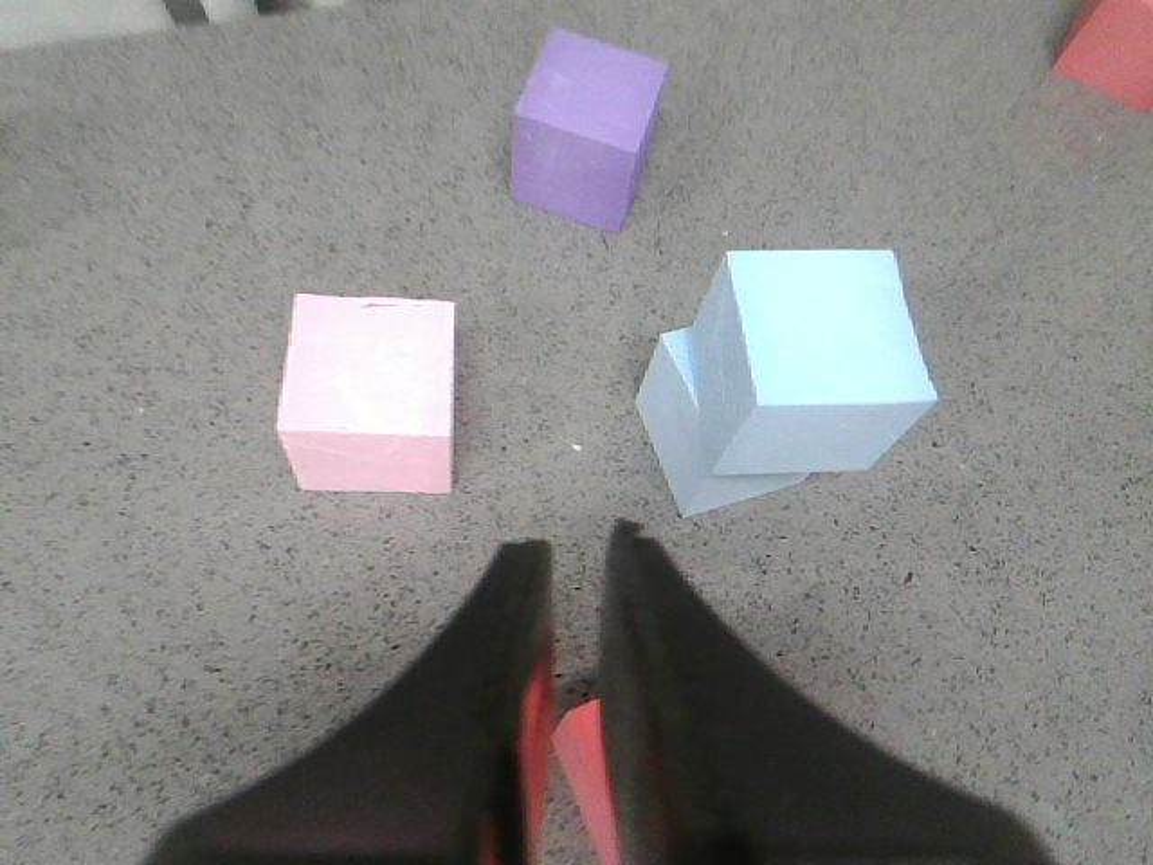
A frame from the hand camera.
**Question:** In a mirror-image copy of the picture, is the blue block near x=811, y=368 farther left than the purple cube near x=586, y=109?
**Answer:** Yes

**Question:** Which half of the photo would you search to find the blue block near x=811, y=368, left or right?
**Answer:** Right

